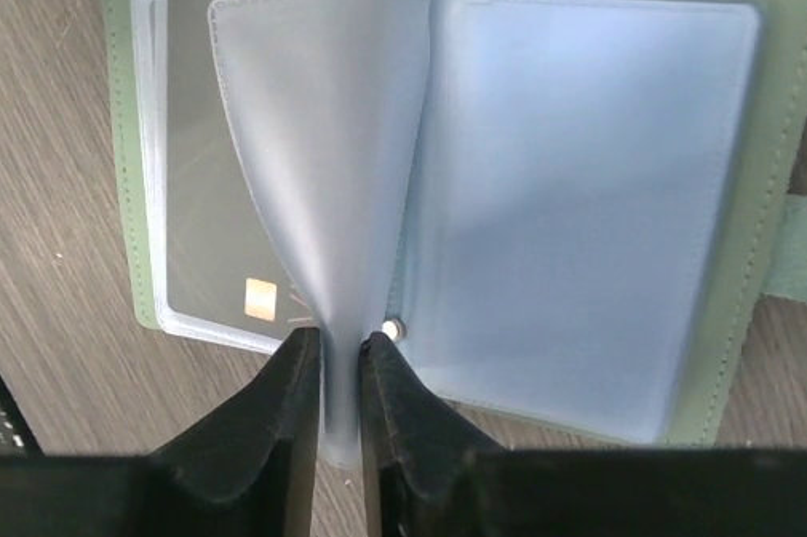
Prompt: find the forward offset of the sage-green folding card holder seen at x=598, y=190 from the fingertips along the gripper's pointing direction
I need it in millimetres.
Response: 19 mm

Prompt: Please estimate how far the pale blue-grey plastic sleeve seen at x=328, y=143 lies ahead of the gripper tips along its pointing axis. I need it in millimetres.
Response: 24 mm

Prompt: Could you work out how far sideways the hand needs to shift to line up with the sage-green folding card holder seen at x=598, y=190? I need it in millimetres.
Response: Right by 54 mm

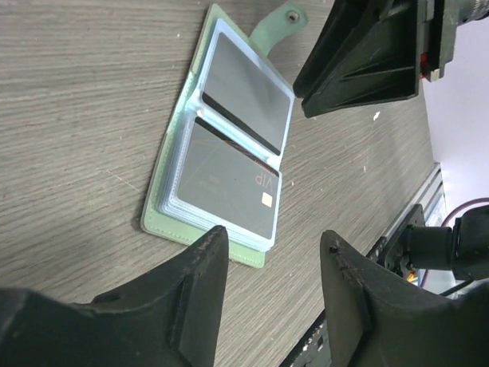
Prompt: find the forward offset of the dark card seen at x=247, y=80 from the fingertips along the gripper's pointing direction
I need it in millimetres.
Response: 138 mm

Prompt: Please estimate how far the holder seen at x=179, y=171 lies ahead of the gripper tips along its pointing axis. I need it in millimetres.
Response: 49 mm

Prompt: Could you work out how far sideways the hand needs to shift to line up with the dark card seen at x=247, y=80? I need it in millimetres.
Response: Left by 19 mm

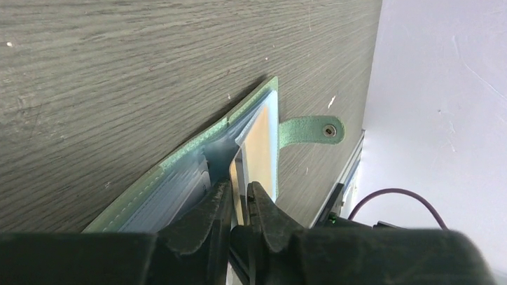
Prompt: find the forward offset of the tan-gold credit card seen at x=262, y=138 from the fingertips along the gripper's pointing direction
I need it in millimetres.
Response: 38 mm

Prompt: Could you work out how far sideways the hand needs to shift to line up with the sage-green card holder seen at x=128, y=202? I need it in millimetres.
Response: Left by 38 mm

